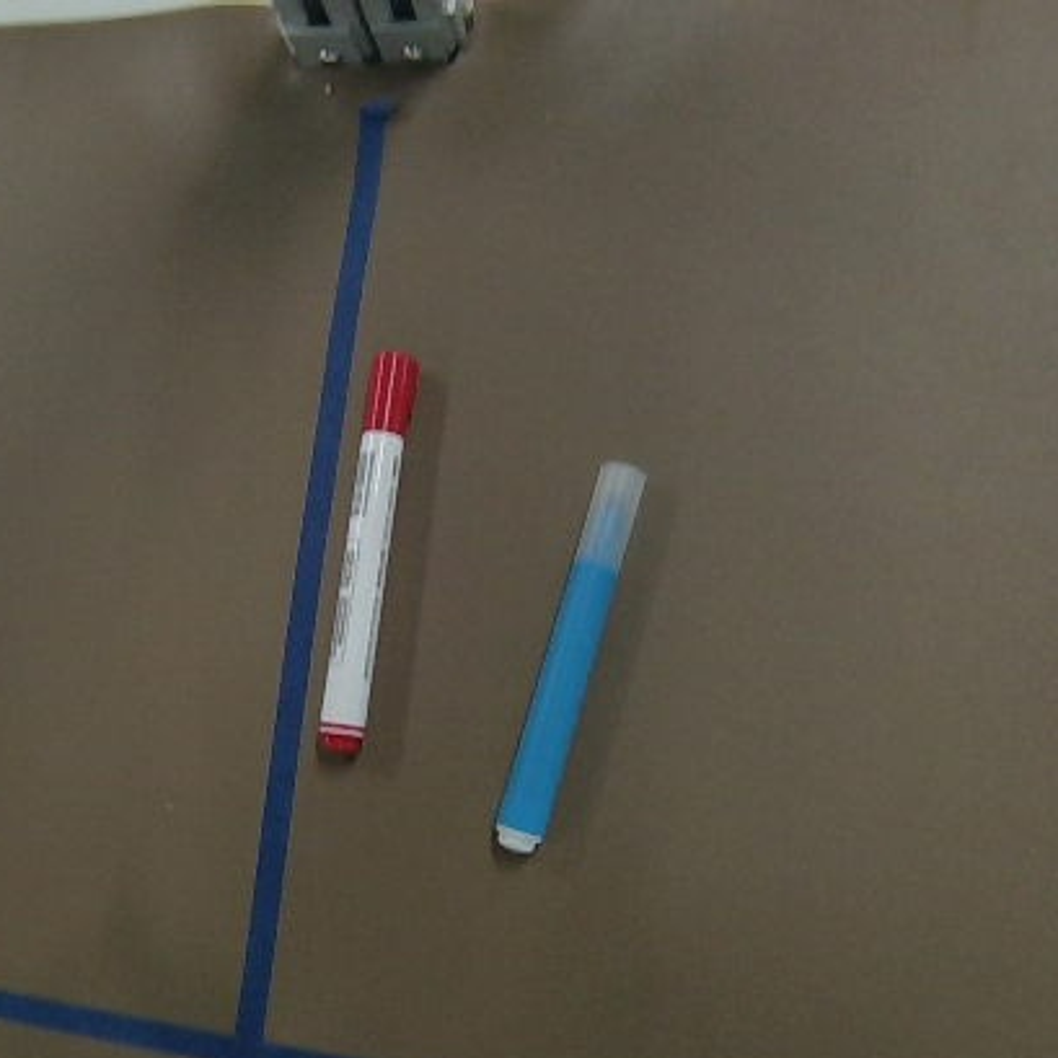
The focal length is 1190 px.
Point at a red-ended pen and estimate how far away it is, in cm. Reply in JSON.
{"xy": [394, 376], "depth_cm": 41.2}
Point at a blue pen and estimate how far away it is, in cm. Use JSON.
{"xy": [583, 609], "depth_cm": 38.5}
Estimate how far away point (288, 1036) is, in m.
0.40
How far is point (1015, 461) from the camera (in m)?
0.37
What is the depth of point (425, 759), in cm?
39.9
